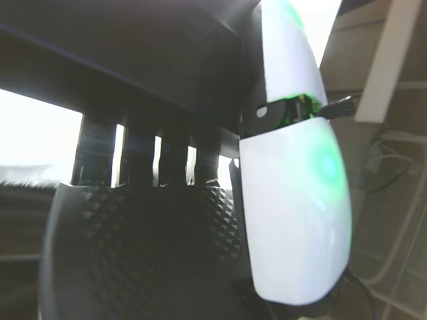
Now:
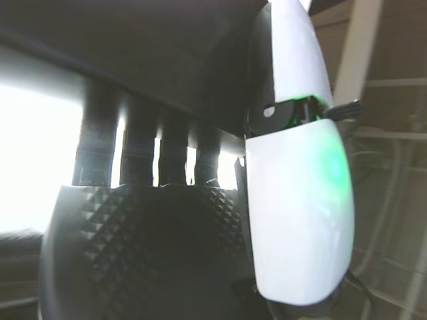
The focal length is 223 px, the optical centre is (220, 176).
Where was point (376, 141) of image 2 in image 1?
[405, 146]
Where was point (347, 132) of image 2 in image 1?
[374, 135]
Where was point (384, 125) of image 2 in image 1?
[415, 129]
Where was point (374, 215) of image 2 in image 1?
[398, 221]
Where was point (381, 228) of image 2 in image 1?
[404, 236]
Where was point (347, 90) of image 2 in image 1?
[376, 92]
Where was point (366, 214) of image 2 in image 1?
[389, 220]
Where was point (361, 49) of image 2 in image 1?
[396, 49]
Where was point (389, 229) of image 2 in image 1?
[412, 237]
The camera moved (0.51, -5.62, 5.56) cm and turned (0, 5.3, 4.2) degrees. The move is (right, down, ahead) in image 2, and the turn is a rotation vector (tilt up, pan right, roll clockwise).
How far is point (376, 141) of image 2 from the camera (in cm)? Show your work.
Match in image 1: (405, 146)
Lens distortion: too large to triangulate
Depth ≈ 178.5 cm
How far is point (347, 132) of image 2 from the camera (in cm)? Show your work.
Match in image 1: (374, 135)
Lens distortion: small
With the camera's turn undone = (374, 135) rotated by (0, -5.3, -4.2) degrees = (342, 127)
Shift in x = 342 - 347 = -5 px, too small to triangulate
Depth ≈ 182.7 cm
